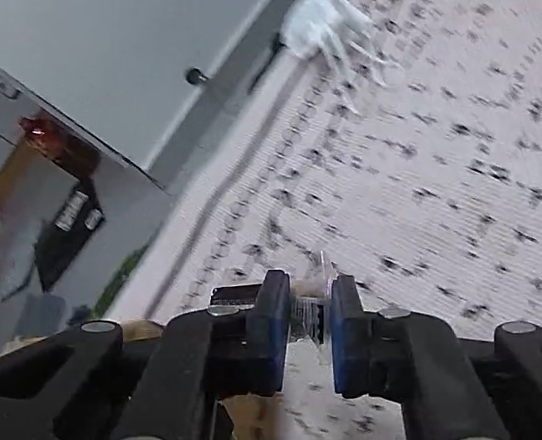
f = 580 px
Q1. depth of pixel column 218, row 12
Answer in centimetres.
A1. About 137.8 centimetres

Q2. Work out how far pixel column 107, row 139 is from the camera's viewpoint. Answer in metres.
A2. About 1.358 metres

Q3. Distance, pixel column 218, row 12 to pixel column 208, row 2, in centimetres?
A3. About 3.9 centimetres

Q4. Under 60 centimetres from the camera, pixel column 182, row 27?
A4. Nope

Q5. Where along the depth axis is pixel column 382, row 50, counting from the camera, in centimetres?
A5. About 37.5 centimetres

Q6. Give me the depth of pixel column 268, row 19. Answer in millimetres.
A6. About 1429 millimetres

